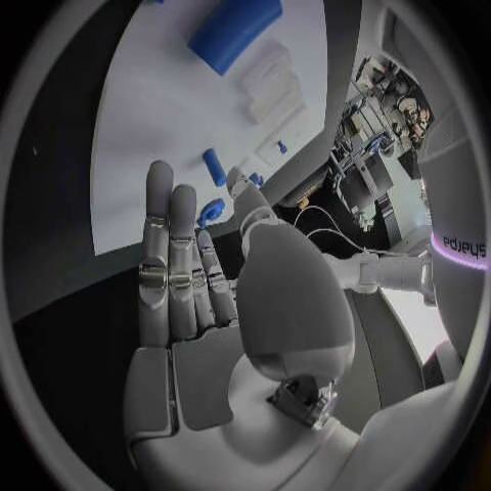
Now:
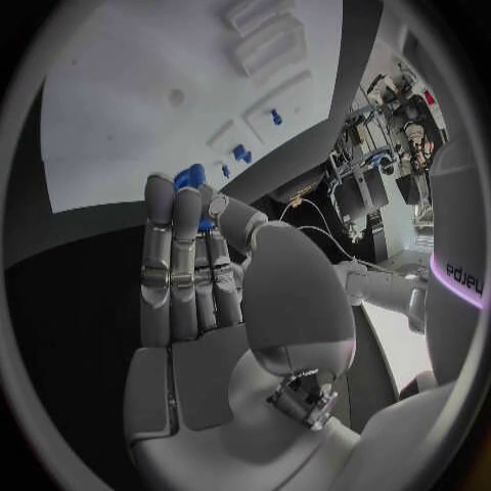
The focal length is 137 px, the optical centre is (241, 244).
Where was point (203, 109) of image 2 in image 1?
[226, 155]
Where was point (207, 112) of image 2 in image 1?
[229, 156]
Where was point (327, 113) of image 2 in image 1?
[322, 124]
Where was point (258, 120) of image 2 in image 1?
[267, 152]
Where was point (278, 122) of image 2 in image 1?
[284, 151]
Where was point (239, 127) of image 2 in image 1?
[253, 160]
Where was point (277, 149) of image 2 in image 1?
[283, 167]
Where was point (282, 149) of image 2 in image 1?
[287, 165]
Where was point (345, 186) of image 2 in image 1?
[349, 178]
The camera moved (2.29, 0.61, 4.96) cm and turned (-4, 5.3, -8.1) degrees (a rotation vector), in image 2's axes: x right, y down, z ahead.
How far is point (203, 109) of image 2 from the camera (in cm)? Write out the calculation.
Same point in image 1: (226, 155)
Lens distortion: too large to triangulate
Estimated depth: about 13.4 cm
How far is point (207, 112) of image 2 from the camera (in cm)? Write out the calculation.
Same point in image 1: (229, 156)
Lens distortion: too large to triangulate
Estimated depth: about 14.0 cm
